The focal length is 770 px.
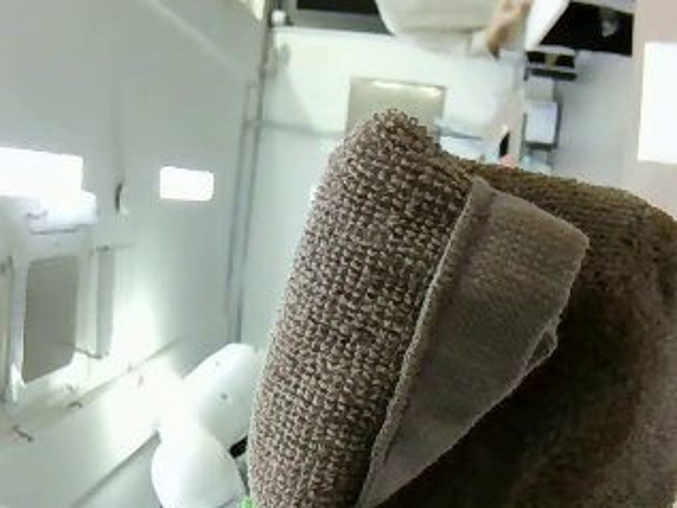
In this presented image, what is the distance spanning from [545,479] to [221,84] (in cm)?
499.4

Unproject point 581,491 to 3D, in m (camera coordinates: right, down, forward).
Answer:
(0.049, 0.046, 0.145)

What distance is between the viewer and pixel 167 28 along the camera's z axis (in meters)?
3.956

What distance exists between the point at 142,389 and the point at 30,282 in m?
1.333

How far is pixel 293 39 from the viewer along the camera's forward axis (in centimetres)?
568.3

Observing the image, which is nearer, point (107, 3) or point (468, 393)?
point (468, 393)

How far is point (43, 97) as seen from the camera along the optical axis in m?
2.832

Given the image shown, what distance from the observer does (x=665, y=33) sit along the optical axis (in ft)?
2.912

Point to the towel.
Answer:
(502,398)

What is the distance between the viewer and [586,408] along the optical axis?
5.65 inches

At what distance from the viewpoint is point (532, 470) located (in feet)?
0.476

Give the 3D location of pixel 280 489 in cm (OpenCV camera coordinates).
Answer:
(-0.8, 3.5, 11.2)

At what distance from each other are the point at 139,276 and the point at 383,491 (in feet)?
12.835

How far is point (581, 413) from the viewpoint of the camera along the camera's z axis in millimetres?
144

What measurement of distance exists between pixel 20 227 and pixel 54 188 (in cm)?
28.8

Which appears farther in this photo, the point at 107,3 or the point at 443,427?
the point at 107,3

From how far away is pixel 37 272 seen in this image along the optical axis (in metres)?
2.912

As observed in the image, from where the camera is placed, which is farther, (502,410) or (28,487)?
(28,487)
